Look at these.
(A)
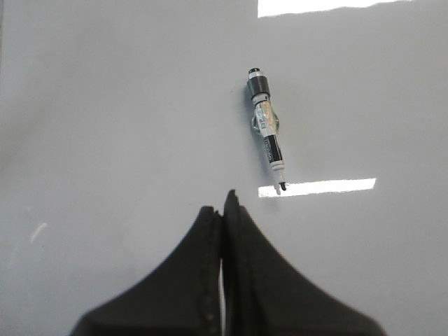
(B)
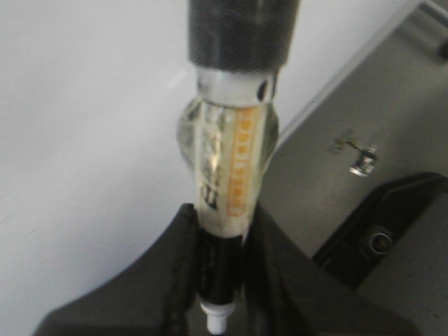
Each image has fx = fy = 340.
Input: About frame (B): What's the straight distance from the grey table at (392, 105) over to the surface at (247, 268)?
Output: About 43.3 inches apart.
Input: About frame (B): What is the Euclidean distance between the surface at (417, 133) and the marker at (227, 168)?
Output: It's about 44.1 inches.
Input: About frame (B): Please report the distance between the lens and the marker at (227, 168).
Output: Roughly 3.5 inches.
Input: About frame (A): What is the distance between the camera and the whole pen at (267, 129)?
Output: The whole pen at (267, 129) sits about 14.2 inches away.
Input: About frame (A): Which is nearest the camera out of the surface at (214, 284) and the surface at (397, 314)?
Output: Going with the surface at (214, 284).
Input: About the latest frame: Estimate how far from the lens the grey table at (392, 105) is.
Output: 42.0 inches, roughly.
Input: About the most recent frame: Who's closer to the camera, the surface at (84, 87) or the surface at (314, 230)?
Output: The closer one is the surface at (84, 87).
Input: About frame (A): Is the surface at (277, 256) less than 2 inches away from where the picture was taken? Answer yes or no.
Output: no
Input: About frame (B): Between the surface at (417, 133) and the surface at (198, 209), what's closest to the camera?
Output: The surface at (198, 209) is in front.
